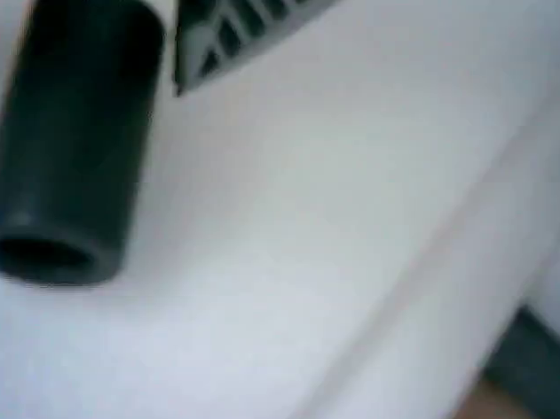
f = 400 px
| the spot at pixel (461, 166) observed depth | 5.7 inches |
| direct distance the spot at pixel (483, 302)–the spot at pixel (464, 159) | 2.5 inches |
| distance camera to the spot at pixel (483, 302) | 6.6 inches |
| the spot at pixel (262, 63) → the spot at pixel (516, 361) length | 6.4 inches |
